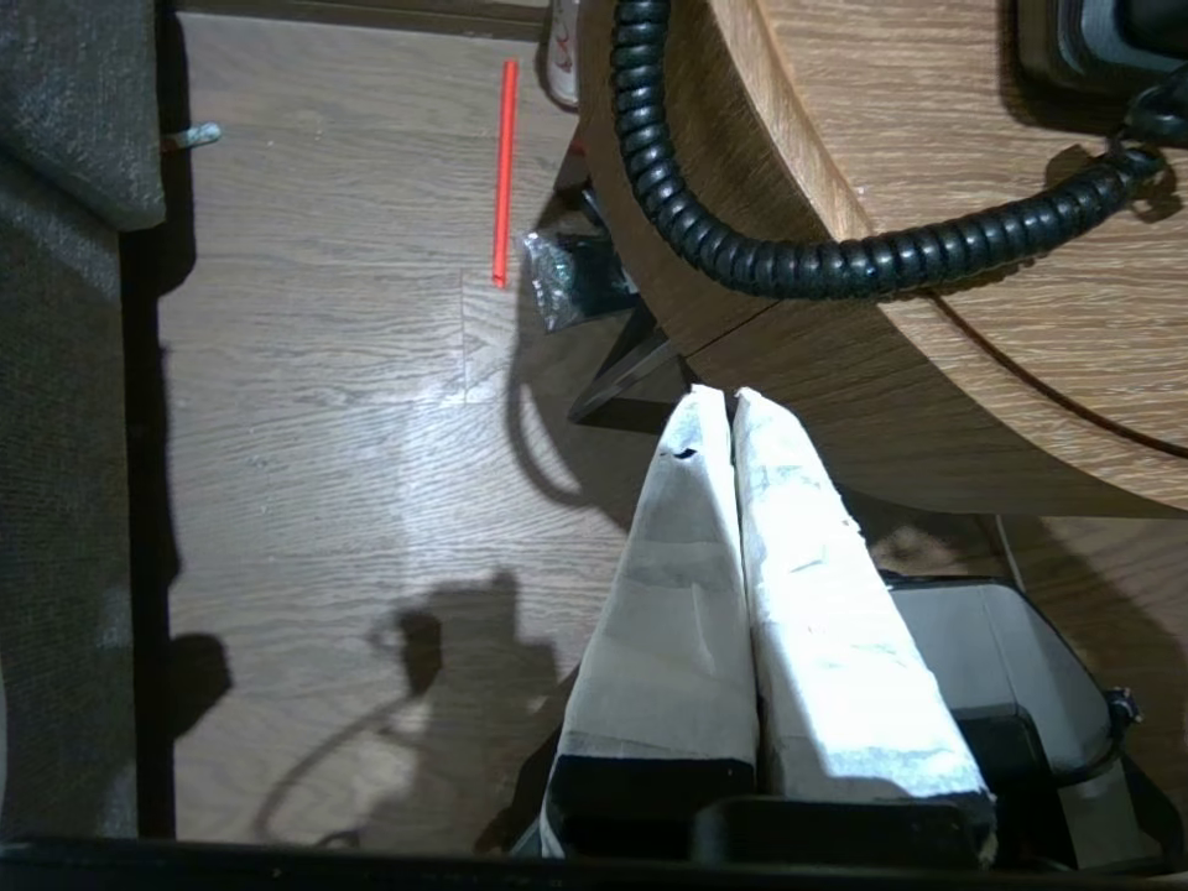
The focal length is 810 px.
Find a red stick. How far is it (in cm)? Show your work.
Position in the image: (510, 66)
Edges: (497, 286), (511, 59)
Apparent span = sqrt((511 - 497)^2 + (286 - 59)^2) = 227 px
Physical span ≈ 24.2 cm
Distance = focal length * physical span / apparent span = 810 * 24.2 / 227 = 86.4 cm
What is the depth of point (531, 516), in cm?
79.0
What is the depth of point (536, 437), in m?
0.80
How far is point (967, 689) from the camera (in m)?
0.59
